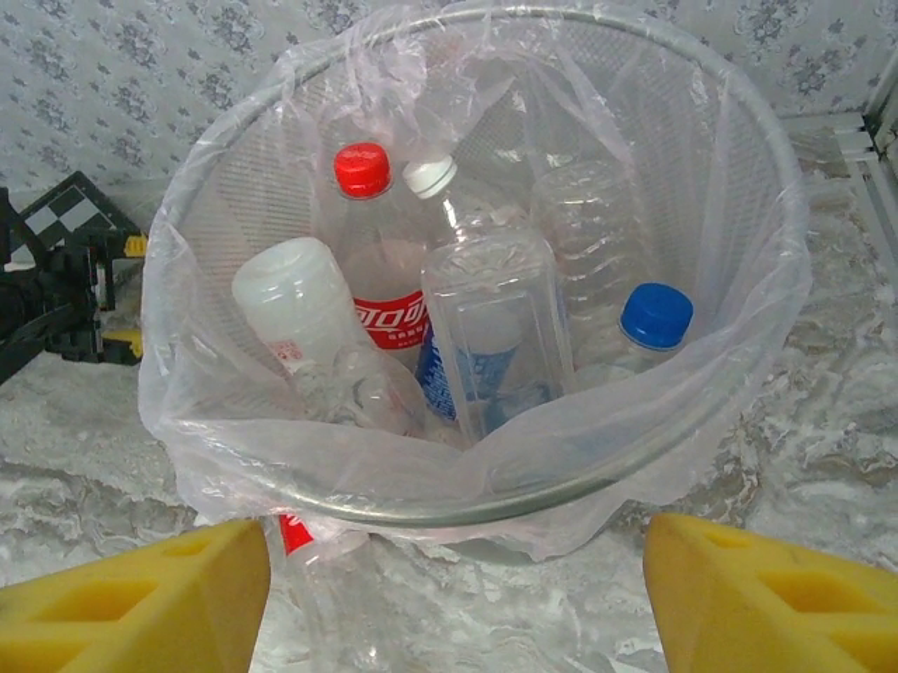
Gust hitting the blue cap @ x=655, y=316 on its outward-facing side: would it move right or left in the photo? left
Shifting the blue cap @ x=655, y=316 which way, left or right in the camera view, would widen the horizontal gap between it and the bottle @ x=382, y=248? right
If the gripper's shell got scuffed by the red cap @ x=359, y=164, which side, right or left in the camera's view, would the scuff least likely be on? right
